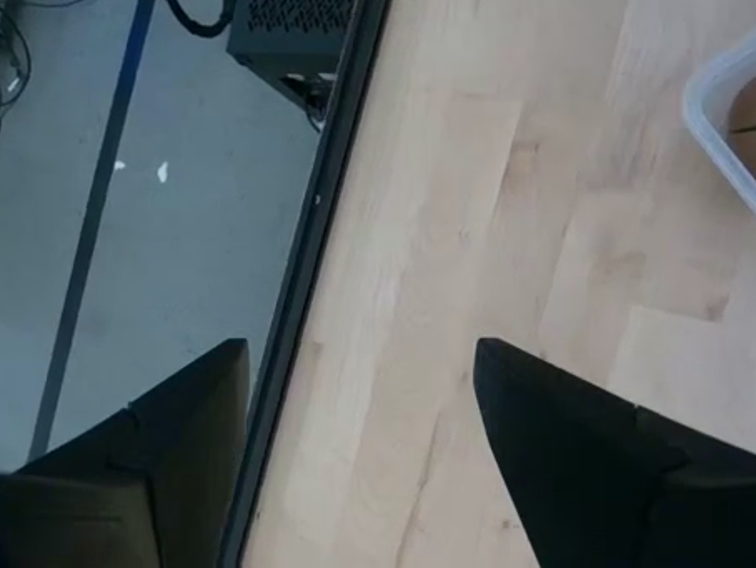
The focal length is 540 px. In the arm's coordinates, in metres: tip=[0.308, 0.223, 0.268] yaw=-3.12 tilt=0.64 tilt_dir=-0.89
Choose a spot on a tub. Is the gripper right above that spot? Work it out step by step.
Tub: pixel (740, 155)
Spot straight below the gripper: (505, 353)
Offset right in the picture: about 0.128 m
Offset up in the picture: about 0.103 m
Picture right, in the arm's axes = (cos(yaw), sin(yaw)) = (cos(-3.12), sin(-3.12)) = (-1.000, -0.022)
Picture up, in the arm's axes = (-sin(yaw), cos(yaw)) = (0.022, -1.000)
Move = offset right * picture right + offset up * picture up = 0.128 * (-1.000, -0.022) + 0.103 * (0.022, -1.000) = (-0.126, -0.106) m
Goal = tip + move = (0.308, 0.223) + (-0.126, -0.106) = (0.182, 0.117) m
Distance to move = sqrt((-0.126)^2 + (-0.106)^2) = 0.165 m
Lined up (within 0.02 m)? 0.165 >= 0.02, so no
